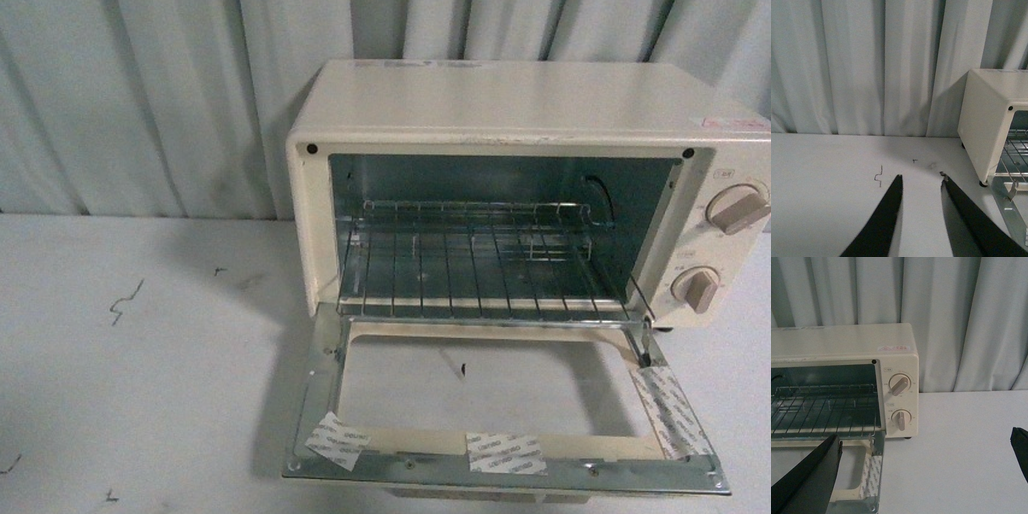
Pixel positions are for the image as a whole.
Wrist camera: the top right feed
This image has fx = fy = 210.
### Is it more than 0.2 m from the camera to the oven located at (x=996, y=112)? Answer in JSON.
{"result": true}

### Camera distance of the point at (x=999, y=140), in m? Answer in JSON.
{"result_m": 0.359}

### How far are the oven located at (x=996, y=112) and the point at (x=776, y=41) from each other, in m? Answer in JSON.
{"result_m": 0.461}

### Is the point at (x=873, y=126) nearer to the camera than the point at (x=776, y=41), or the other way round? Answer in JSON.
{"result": "point at (x=776, y=41)"}

